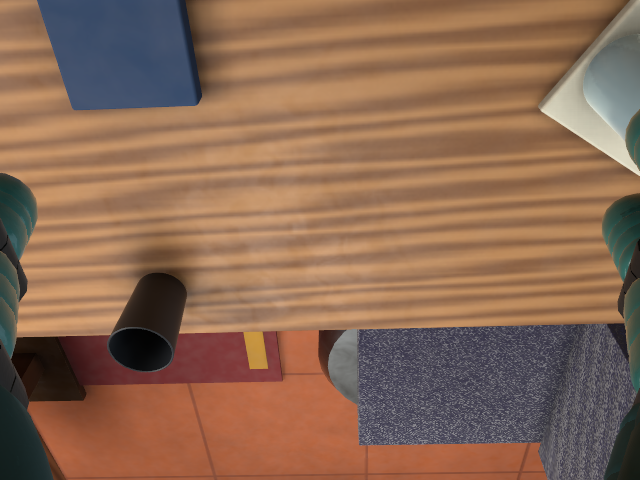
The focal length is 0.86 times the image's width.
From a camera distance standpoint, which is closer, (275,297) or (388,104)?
(388,104)

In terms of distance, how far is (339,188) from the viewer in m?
0.542

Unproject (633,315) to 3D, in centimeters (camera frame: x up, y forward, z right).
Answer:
(-1.4, 10.1, 5.8)

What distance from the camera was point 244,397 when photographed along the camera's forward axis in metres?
1.896

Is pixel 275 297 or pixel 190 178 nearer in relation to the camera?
pixel 190 178

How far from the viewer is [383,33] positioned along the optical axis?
1.491 feet

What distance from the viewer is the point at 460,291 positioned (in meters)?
0.620

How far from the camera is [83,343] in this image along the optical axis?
5.661 feet

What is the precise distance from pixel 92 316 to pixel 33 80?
0.285m

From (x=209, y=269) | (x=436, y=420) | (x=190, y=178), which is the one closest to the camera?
(x=190, y=178)

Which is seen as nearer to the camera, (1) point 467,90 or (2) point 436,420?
(1) point 467,90

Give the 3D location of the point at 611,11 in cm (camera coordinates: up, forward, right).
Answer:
(18.3, 44.2, 23.4)

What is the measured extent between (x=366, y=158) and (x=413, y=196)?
64 millimetres

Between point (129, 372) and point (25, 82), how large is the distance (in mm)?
1485

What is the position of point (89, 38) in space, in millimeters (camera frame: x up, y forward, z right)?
(160, 438, -183)

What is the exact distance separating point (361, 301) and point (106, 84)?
346 millimetres

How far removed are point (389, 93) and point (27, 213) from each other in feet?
1.319

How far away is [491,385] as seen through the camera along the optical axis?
1.050 m

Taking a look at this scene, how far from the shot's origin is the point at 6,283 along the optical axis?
9.9 centimetres

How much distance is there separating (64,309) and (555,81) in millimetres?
572

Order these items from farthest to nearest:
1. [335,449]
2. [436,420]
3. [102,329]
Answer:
[335,449]
[436,420]
[102,329]

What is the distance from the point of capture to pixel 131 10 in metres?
0.425

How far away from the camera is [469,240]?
0.578 metres
